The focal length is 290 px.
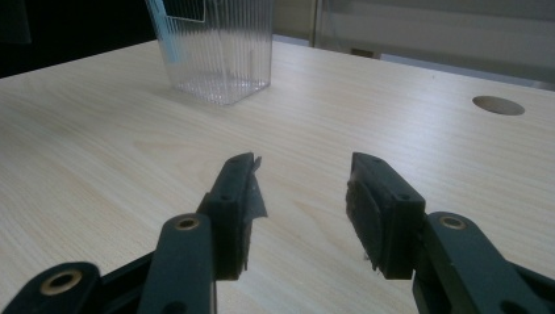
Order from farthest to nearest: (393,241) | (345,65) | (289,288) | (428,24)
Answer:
(428,24), (345,65), (289,288), (393,241)

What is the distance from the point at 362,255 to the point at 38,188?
225 millimetres

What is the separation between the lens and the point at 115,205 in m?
0.189

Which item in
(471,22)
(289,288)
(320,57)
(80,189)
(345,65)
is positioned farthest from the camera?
(471,22)

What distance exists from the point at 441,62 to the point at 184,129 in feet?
4.986

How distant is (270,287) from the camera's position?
0.144 meters

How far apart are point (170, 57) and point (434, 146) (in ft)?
0.925

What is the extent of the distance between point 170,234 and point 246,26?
258mm

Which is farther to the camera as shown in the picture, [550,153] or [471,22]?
[471,22]

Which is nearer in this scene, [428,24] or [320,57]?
[320,57]

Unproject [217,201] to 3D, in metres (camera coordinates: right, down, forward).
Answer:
(-0.015, 0.011, 0.073)

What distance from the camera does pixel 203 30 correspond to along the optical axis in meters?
0.265

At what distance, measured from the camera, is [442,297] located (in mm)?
63

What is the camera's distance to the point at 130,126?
0.273 metres

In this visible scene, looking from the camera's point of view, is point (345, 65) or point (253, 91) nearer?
point (253, 91)

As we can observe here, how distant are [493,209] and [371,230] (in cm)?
15.7

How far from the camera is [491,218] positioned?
18.1cm

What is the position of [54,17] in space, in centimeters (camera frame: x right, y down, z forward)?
(-42.6, -26.6, 54.0)

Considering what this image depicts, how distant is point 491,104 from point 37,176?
0.435 m

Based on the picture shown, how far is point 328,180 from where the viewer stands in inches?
8.27

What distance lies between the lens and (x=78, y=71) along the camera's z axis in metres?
0.392

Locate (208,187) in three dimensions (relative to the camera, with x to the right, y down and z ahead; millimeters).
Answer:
(-49, 22, 204)

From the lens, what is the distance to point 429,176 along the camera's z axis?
21.4 cm
